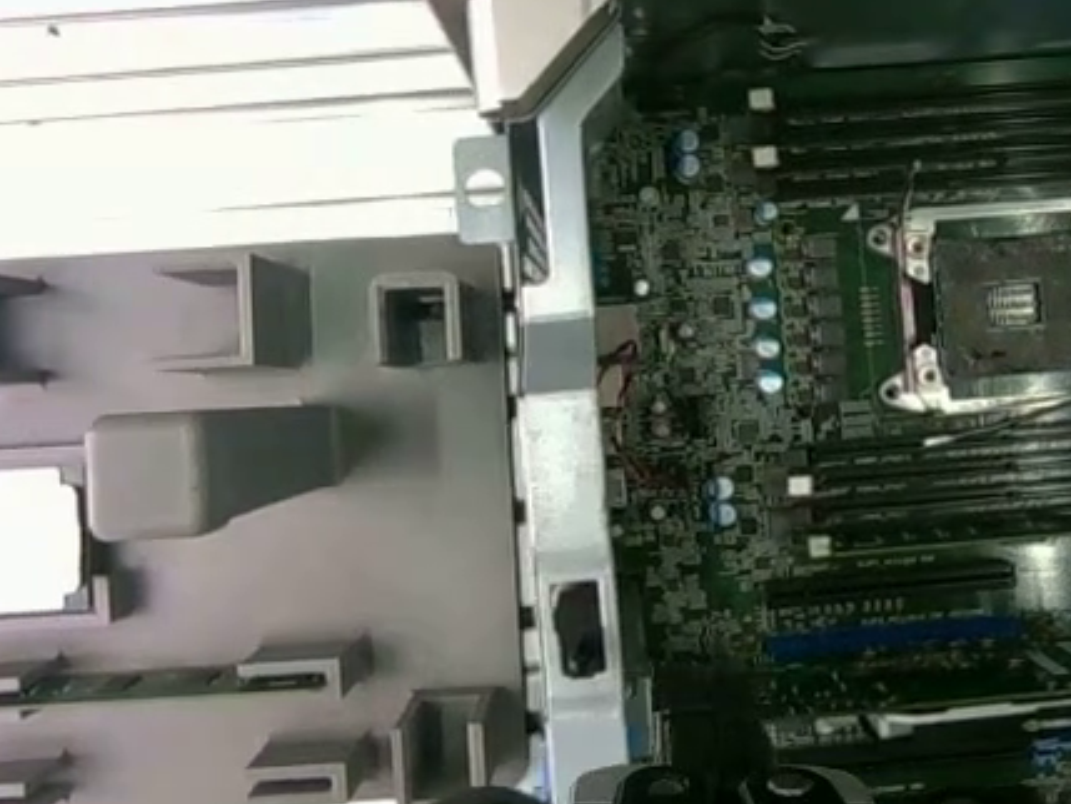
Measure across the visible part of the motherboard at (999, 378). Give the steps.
Physical size ≈ 26.3 cm
Edges: (982, 62), (1022, 782)
Size in the image = √((1022 − 982)² + (782 − 62)²) = 721 px
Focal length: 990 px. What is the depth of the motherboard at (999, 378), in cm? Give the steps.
Distance from the camera = focal length × physical size / size in the image = 990 × 26.3 / 721 = 36.1 cm
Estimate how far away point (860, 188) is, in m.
0.36
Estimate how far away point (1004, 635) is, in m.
0.34
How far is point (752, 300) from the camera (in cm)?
35.5
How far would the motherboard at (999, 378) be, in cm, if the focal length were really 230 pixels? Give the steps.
Distance from the camera = focal length × physical size / size in the image = 230 × 26.3 / 721 = 8.4 cm
